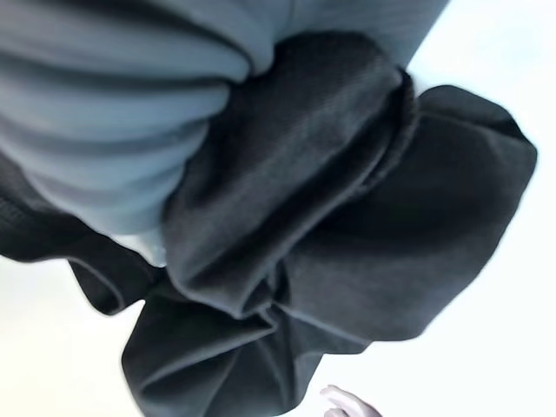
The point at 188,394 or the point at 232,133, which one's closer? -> the point at 232,133
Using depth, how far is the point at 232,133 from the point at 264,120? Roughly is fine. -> 8 mm
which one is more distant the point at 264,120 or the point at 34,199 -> the point at 34,199
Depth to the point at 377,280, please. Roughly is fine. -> 70 mm
